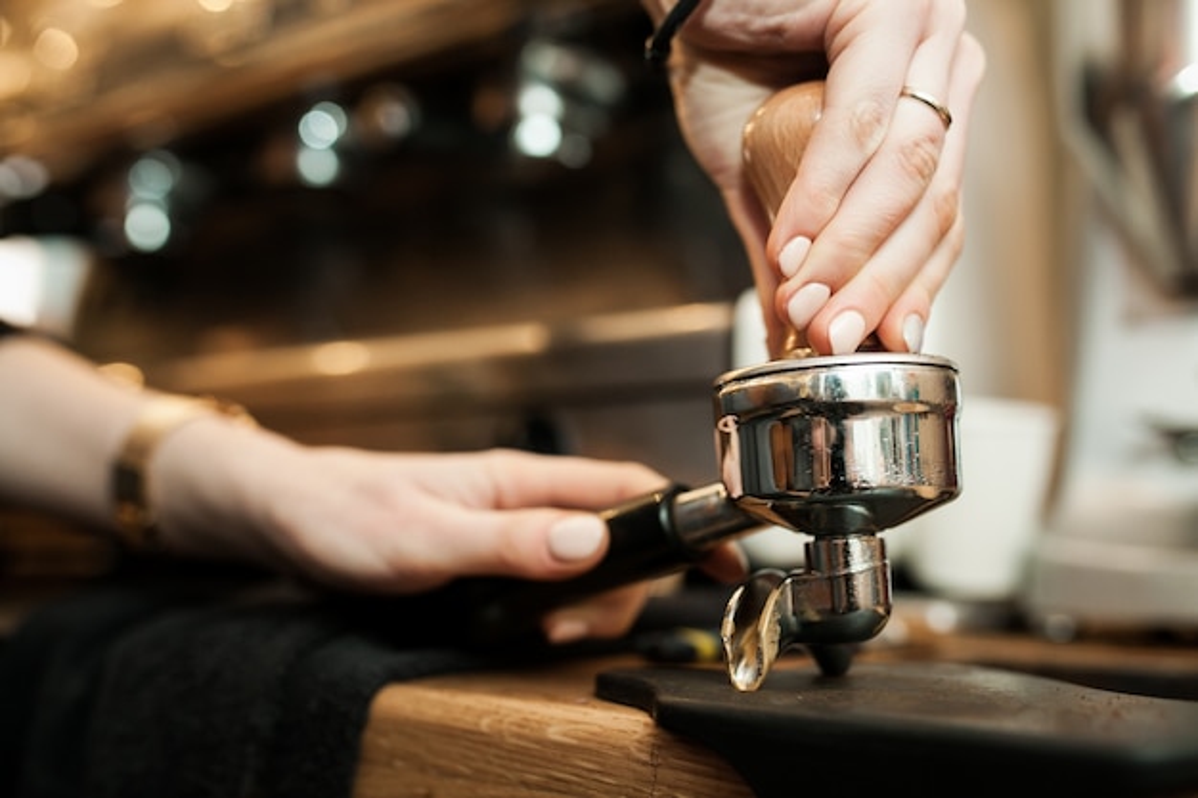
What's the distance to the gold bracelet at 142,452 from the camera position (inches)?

26.4

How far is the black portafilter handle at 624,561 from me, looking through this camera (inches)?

20.6

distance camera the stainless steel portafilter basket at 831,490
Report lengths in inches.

16.7

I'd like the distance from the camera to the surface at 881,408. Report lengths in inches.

16.5

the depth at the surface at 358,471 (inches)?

23.8

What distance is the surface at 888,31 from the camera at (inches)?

17.6

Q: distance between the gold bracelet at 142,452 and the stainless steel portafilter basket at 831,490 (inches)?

13.4

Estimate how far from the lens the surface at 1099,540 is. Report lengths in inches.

28.1

